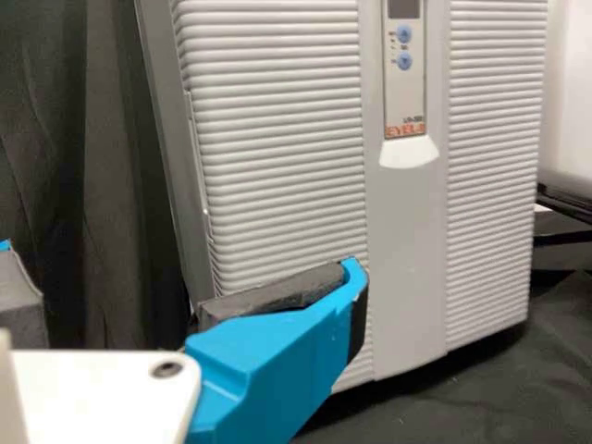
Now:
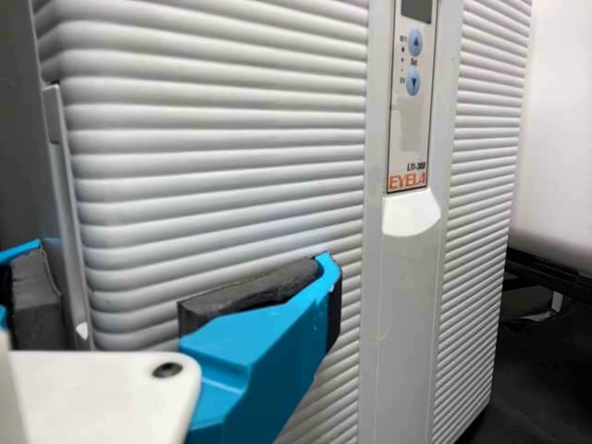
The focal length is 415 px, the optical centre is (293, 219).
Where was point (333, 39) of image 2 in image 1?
[332, 45]
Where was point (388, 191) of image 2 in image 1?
[386, 137]
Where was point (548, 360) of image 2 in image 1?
out of view
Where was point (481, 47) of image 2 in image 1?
[479, 24]
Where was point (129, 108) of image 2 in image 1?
[215, 100]
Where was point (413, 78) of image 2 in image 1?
[404, 58]
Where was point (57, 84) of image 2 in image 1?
[189, 92]
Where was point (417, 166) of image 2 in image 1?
[414, 119]
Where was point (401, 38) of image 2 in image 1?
[390, 33]
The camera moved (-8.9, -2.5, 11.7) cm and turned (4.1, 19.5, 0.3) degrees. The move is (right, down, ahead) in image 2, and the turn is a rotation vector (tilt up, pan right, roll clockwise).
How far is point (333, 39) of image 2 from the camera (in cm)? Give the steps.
Match in image 1: (332, 45)
Lens distortion: small
Without the rotation = (332, 45) rotated by (-4.1, -19.5, -0.3) degrees = (188, 75)
Parallax in x = 188 - 333 = -145 px
Pixels from centre = 188 - 293 = -105 px
Depth = (focal length * move right - pixels from centre * move ahead) / parallax = (415 * (-8.9) - (-105) * 11.7) / (-145) = (-3693.5 - (-1228.5)) / (-145) = -2465 / (-145) = 17.0 cm
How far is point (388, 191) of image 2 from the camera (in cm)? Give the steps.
Match in image 1: (386, 137)
Lens distortion: small
Without the rotation = (386, 137) rotated by (-4.1, -19.5, -0.3) degrees = (242, 169)
Parallax in x = 242 - 388 = -146 px
Pixels from centre = 242 - 293 = -51 px
Depth = (focal length * move right - pixels from centre * move ahead) / parallax = (415 * (-8.9) - (-51) * 11.7) / (-146) = (-3693.5 - (-596.7)) / (-146) = -3096.8 / (-146) = 21.2 cm
